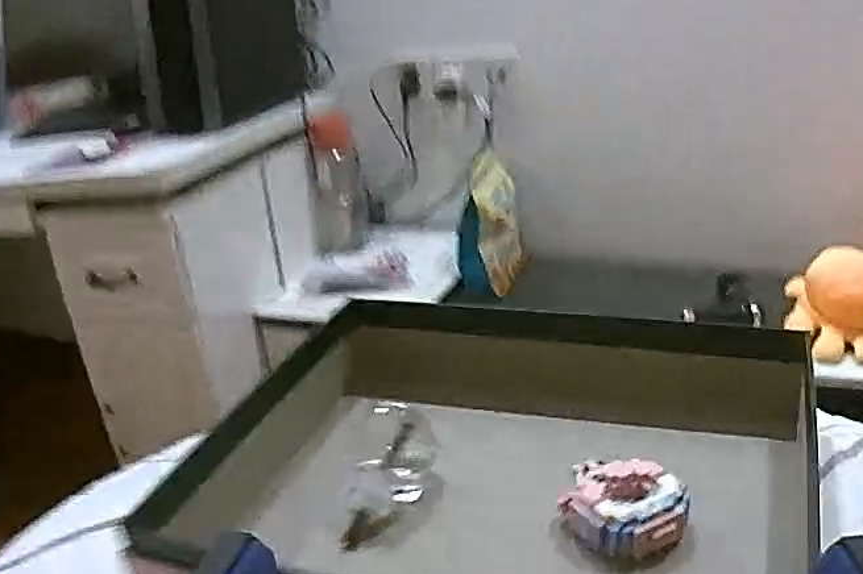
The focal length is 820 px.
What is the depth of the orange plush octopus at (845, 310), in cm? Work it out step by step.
Actual size ~ 15.5 cm
Edge pixels: (845, 246), (845, 352)
Size in pixels = 352 - 246 = 106 px
Distance from the camera = focal length * actual size / size in pixels = 820 * 15.5 / 106 = 119.9 cm
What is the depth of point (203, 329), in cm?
118.3
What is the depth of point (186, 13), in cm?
115.1
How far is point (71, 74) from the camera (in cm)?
145.4
